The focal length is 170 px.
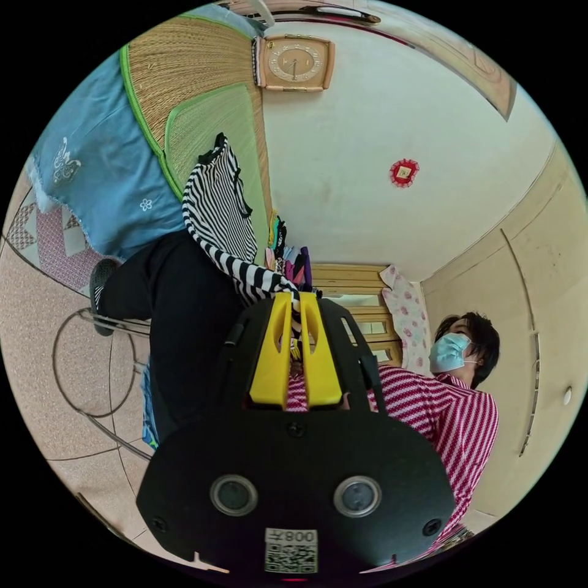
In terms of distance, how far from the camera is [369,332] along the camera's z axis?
2.281 metres

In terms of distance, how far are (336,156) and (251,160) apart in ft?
2.487

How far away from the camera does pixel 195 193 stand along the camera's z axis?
0.291 meters

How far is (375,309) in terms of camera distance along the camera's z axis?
2359 mm

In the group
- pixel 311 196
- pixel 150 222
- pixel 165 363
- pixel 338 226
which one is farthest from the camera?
pixel 338 226

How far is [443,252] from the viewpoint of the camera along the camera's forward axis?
2150mm

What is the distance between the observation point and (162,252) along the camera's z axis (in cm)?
27.7

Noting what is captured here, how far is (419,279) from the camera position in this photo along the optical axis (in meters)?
3.132

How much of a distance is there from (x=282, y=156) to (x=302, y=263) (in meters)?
1.191

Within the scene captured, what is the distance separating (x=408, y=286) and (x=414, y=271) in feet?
2.215

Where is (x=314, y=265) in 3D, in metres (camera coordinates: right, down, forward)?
(0.270, -0.508, 2.566)

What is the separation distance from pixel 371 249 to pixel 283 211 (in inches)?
53.39

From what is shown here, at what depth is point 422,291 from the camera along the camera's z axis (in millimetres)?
3250

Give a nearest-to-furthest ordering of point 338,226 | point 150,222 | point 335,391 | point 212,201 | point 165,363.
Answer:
point 335,391 < point 165,363 < point 150,222 < point 212,201 < point 338,226

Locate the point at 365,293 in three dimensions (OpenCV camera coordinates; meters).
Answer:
(1.005, -0.087, 2.394)

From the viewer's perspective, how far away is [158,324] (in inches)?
8.47

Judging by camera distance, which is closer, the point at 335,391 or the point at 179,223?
the point at 335,391

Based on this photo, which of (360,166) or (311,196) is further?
(311,196)

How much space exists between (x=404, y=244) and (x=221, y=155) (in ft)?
8.080

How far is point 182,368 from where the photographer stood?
198 millimetres

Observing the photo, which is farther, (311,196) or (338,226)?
(338,226)

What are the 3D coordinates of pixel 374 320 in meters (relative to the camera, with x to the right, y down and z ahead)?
(1.116, 0.301, 2.302)

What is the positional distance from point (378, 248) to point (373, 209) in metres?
0.760
